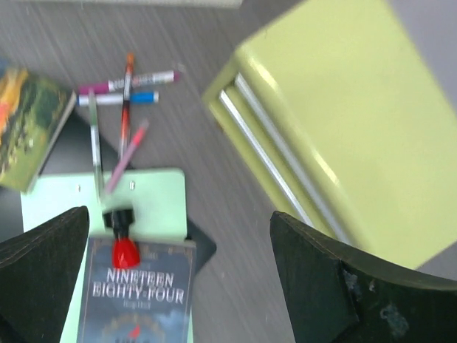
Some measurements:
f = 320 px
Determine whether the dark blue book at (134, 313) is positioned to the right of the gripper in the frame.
no
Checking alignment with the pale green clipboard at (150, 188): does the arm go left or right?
The pale green clipboard at (150, 188)? left.
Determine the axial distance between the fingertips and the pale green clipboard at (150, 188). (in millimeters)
Something like 189mm.
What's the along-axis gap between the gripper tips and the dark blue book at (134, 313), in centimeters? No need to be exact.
About 5cm.
